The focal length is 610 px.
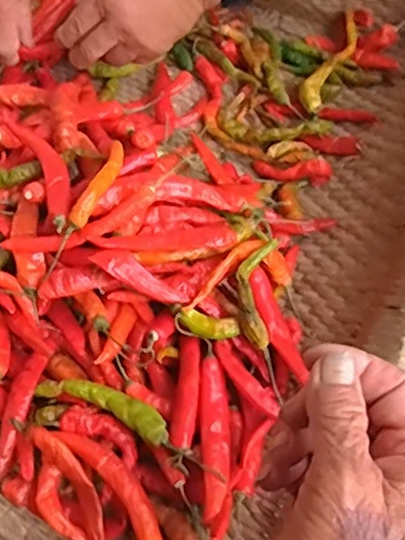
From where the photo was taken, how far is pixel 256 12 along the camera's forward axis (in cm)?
67.2

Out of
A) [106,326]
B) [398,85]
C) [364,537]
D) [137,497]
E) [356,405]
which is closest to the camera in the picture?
[364,537]

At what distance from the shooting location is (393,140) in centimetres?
52.6

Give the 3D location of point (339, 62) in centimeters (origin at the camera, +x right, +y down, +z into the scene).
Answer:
(12.5, -18.9, 59.0)

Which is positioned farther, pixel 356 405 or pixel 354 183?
pixel 354 183

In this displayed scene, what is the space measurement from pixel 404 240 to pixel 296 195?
5.12 inches

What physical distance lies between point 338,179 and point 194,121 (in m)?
0.14

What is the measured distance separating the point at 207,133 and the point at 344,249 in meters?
0.17

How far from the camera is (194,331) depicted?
0.40 metres

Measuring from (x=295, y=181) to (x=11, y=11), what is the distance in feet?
0.91

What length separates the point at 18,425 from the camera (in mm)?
366

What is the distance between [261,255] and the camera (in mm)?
420

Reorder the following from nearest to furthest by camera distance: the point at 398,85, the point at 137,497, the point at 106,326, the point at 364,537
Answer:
the point at 364,537, the point at 137,497, the point at 106,326, the point at 398,85

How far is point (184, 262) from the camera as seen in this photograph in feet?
1.37

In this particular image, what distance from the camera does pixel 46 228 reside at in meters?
0.42

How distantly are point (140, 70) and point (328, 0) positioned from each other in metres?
0.20

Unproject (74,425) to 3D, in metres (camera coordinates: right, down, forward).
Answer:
(-0.079, 0.097, 0.369)

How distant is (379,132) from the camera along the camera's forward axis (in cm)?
54.4

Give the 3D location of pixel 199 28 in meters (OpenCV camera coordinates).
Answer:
(-0.004, -0.235, 0.621)

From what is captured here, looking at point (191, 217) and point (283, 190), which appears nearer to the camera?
point (191, 217)

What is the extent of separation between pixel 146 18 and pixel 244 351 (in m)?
0.28

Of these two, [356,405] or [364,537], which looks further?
[356,405]

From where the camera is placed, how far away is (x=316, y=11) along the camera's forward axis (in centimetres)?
65.5
